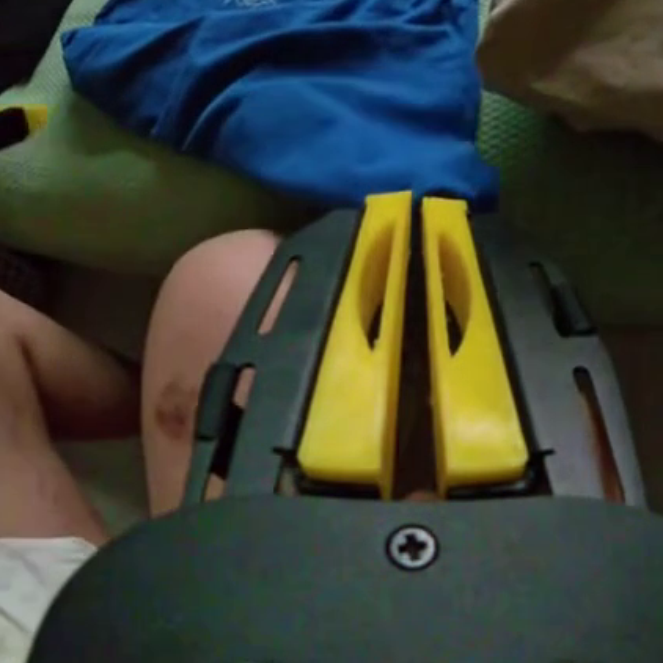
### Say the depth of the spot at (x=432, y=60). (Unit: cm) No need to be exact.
The camera is 32 cm from the spot at (x=432, y=60).

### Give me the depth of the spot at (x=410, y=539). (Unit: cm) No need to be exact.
I'd say 6 cm.

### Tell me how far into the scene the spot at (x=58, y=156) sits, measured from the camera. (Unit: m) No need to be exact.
Around 0.48 m.

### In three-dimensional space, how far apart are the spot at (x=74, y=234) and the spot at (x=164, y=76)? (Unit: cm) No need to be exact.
I get 23 cm.

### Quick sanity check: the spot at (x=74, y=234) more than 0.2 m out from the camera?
yes

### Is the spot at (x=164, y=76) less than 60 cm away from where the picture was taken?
yes

